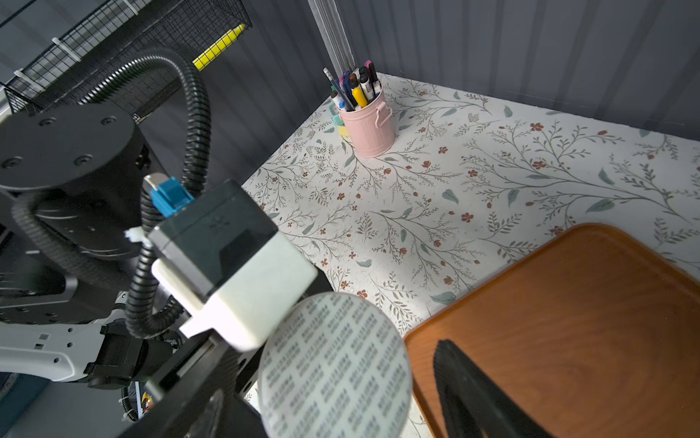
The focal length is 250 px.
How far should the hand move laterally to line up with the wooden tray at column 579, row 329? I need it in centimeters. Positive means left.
-26.4

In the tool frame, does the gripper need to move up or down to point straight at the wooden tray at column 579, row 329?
down

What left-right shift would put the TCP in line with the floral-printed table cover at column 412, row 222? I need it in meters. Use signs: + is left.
-0.122

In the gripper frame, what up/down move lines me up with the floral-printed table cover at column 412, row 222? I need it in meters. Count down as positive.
0.110

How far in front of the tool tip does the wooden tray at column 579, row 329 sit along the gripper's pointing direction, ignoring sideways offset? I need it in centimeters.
12.8

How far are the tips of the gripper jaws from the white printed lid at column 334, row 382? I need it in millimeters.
21

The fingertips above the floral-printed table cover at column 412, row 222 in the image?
no

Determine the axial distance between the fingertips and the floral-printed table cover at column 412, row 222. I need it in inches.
12.1

